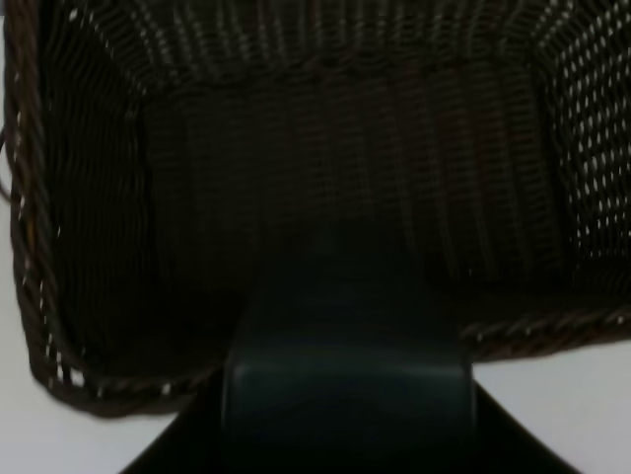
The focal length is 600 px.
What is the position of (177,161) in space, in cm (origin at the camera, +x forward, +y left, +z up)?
(34.4, 7.8, 4.2)

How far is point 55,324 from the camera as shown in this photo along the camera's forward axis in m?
0.224

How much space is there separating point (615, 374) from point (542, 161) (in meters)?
0.134

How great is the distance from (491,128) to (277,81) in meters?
0.131

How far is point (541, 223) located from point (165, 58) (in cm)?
23.5

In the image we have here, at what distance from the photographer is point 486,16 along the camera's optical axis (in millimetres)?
346

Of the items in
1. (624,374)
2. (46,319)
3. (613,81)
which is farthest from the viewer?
(624,374)

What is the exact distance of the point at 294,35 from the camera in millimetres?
335

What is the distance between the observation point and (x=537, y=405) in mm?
354

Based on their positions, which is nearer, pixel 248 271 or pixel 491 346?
pixel 491 346

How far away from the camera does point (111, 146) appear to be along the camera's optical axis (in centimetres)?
30.3

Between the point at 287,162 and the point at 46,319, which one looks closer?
the point at 46,319

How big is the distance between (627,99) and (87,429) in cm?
33.6

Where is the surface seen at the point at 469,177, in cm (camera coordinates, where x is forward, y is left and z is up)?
(35.8, -9.2, 3.4)

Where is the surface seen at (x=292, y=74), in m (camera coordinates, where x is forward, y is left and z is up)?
(0.353, 0.013, 0.094)

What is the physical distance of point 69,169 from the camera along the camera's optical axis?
0.851 feet

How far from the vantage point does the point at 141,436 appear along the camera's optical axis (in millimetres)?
333

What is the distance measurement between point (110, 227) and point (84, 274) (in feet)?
0.123

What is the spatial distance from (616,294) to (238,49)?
0.233 metres

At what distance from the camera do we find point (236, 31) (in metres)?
0.325

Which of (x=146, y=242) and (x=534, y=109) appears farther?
(x=534, y=109)

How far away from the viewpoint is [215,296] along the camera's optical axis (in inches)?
13.25

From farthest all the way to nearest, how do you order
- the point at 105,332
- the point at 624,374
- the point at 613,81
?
the point at 624,374 > the point at 613,81 > the point at 105,332
